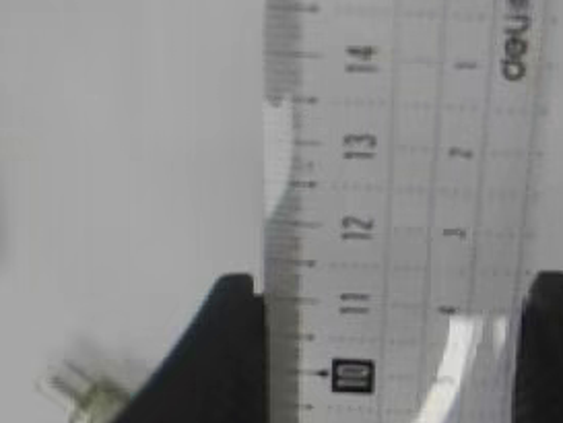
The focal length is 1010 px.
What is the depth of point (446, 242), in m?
0.11
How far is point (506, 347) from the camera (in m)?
0.12
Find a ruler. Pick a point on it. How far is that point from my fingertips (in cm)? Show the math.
Where the fingertips would meet: pixel (388, 301), depth ≈ 12.1 cm
Ruler: pixel (405, 15), depth ≈ 9.9 cm
Forward = object depth − fingertip depth = 9.9 − 12.1 = -2.2 cm
Right of the fingertips ≈ 0.2 cm
Down from the fingertips ≈ -3.3 cm
Straight-line distance = √(forward² + right² + down²) = √((-2.2)² + 0.2² + (-3.3)²) = 4.0 cm
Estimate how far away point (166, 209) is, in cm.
22.9
